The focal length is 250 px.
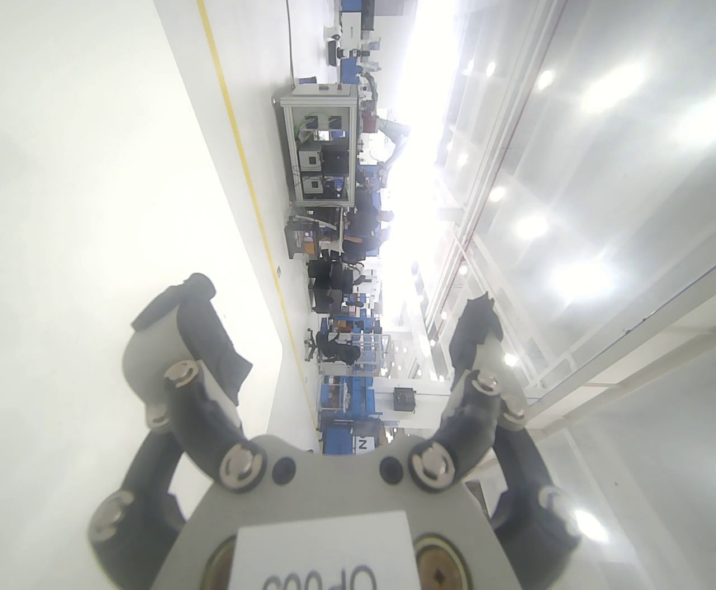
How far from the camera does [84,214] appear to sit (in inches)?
9.69

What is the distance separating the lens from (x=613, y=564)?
3556 millimetres

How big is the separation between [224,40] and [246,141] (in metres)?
0.585

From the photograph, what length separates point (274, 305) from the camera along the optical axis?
2.850 meters

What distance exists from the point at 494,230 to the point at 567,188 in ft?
5.621

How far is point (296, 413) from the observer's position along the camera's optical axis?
4012mm

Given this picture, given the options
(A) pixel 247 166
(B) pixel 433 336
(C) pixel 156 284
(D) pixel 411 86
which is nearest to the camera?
(C) pixel 156 284

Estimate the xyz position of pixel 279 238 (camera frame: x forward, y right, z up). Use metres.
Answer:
(2.974, -0.770, 0.651)

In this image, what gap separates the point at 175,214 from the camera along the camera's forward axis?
0.375m

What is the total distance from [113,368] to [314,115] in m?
3.328

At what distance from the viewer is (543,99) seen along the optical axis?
443.8cm

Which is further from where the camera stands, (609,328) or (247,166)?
(609,328)

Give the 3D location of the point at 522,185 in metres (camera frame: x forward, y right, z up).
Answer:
(5.008, 3.582, 2.160)

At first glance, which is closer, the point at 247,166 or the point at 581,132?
the point at 247,166

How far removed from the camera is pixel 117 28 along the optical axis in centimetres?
27.7

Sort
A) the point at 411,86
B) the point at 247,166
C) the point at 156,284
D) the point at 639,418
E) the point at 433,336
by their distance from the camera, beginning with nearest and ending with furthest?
the point at 156,284
the point at 247,166
the point at 639,418
the point at 411,86
the point at 433,336

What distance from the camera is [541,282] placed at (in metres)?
4.877

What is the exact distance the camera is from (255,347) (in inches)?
27.51

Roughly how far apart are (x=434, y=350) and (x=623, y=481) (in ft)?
14.493

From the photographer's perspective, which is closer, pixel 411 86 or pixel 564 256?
pixel 564 256

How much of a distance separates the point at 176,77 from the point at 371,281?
216.77 inches

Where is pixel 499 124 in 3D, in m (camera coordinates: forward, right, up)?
(5.145, 3.195, 3.476)

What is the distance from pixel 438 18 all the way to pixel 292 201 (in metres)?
5.397
